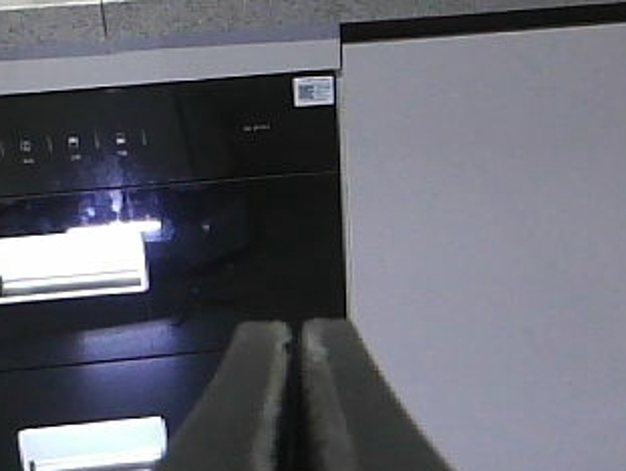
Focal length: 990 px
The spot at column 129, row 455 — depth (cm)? 119.3
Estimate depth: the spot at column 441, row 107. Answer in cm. 101.5
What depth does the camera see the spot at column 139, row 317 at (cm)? 110.7
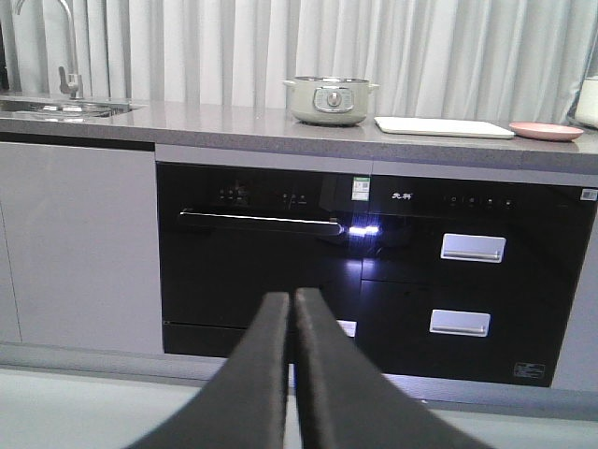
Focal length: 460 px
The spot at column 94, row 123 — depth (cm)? 126.4
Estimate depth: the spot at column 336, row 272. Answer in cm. 133.3
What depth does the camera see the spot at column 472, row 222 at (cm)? 125.9
